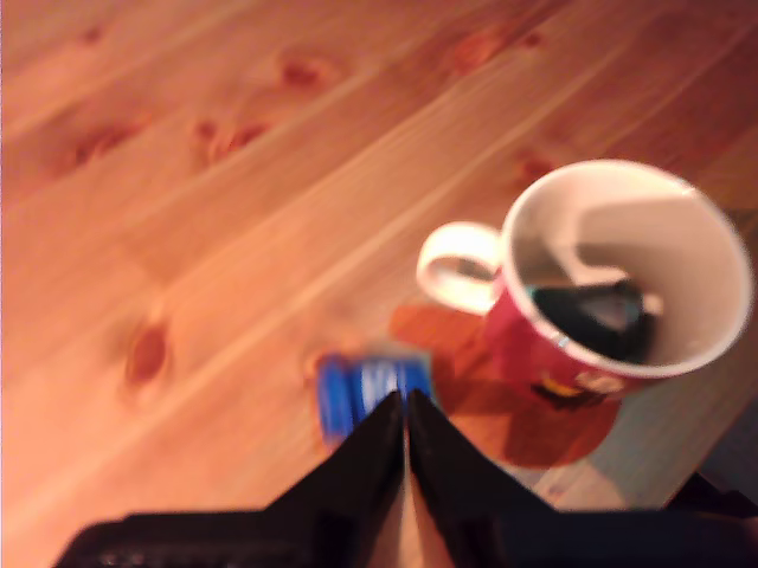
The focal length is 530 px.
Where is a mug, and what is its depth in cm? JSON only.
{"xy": [598, 221], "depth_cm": 21.9}
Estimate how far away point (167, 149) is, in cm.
30.1
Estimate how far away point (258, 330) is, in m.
0.255
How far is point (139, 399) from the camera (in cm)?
24.0
